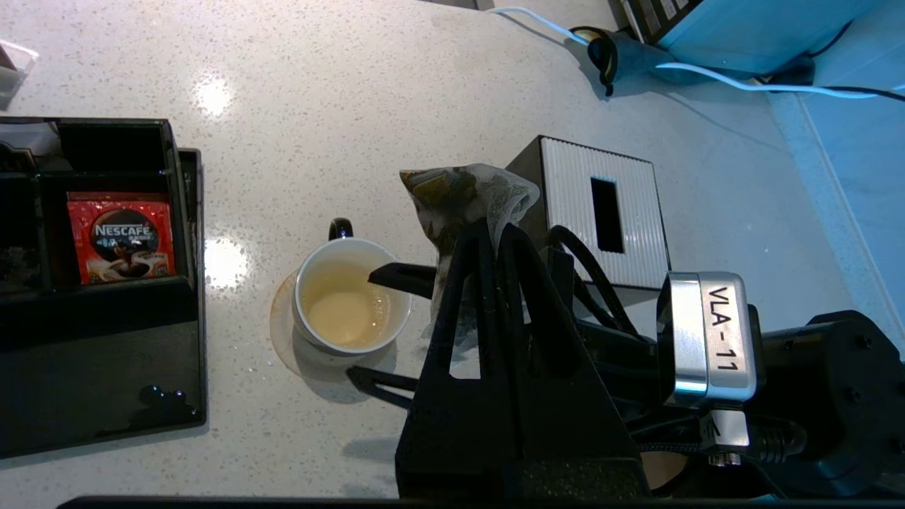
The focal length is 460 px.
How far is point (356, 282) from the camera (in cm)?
40.5
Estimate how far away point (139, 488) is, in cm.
33.8
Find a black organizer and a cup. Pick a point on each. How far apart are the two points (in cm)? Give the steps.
Black organizer: pixel (102, 341), depth ≈ 35.6 cm
Cup: pixel (356, 255), depth ≈ 37.6 cm
Gap in the image plane ≈ 20.7 cm
Depth gap = 37.6 − 35.6 = 2.0 cm
Straight-line distance = √(gap in the image plane² + depth gap²) = √(20.7² + 2.0²) = 20.8 cm
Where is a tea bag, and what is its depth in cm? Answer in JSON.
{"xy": [469, 193], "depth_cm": 13.9}
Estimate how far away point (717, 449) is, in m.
0.210
